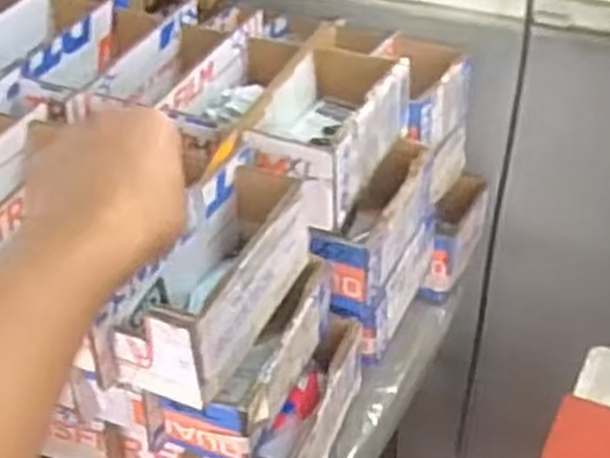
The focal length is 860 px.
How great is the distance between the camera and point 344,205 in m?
0.67

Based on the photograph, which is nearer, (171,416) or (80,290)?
(80,290)

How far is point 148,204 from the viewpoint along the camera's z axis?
415mm

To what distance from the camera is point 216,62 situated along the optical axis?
0.75m

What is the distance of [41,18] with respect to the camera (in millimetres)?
855

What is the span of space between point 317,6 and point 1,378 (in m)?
0.81

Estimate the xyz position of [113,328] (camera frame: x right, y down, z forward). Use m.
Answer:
(-0.115, 0.060, 0.521)

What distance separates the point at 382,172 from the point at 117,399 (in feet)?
1.01

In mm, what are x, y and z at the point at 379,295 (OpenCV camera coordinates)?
(63, 57, 727)

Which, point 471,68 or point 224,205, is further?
point 471,68

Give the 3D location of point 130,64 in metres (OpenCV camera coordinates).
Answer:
(-0.153, -0.145, 0.761)

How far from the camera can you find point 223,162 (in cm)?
60.5

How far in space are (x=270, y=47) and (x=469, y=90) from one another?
0.858ft

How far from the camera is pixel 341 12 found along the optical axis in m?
1.01

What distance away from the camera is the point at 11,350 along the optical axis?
323 millimetres

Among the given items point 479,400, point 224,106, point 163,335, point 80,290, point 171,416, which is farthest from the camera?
point 479,400

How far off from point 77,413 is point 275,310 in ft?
0.53

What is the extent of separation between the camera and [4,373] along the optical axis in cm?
31.7

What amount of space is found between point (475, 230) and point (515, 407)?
0.22m

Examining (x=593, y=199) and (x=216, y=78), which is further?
(x=593, y=199)

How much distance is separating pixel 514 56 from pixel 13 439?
71.6cm

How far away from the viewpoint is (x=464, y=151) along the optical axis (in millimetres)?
994

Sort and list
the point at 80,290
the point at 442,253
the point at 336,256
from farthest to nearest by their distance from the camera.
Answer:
the point at 442,253
the point at 336,256
the point at 80,290
